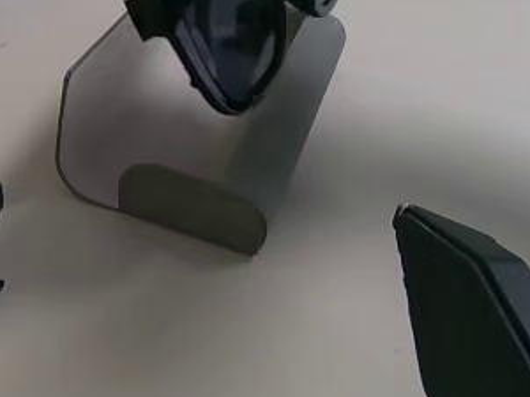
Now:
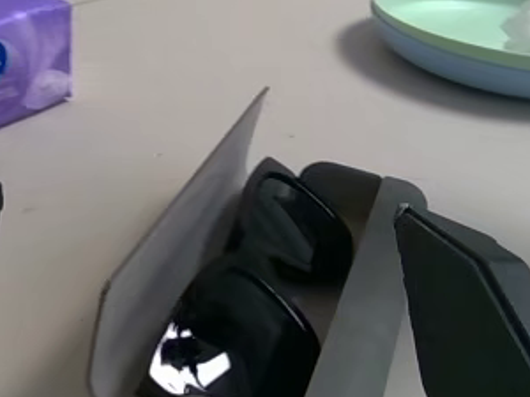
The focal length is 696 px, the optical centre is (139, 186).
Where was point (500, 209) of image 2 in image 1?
[412, 43]
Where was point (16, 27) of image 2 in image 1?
out of view
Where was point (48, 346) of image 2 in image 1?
[23, 147]
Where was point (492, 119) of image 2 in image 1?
out of view
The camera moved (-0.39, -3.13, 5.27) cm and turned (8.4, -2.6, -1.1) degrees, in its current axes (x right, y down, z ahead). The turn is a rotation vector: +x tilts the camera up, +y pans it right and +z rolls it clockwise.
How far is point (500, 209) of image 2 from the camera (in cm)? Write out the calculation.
Match in image 1: (412, 43)
Lens distortion: small
Without the rotation = (412, 43) rotated by (-8.4, 2.6, 1.1) degrees = (445, 151)
Shift in y = 151 − 209 = -58 px
Pixels from centre = 151 − 186 = -35 px
Depth = (focal length × move down − pixels from centre × move ahead) ÷ shift = (696 × (-3.13) − (-35) × 5.27) ÷ (-58) = (-2178.48 − (-184.45)) ÷ (-58) = -1994.03 ÷ (-58) = 34.4 cm
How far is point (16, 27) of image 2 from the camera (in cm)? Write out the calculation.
Match in image 1: out of view, so can't triangulate
Depth ≈ 35.5 cm
